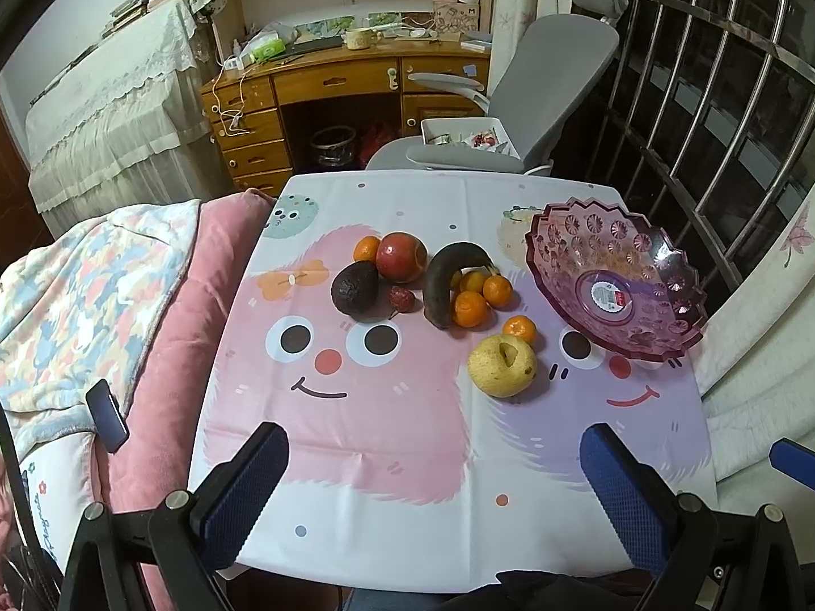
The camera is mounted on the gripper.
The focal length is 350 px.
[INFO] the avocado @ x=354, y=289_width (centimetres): 5.8
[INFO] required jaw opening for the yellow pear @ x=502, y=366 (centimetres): 7.2
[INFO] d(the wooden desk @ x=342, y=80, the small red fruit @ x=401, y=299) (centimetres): 111.1
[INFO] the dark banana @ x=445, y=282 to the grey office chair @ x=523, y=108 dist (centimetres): 63.8
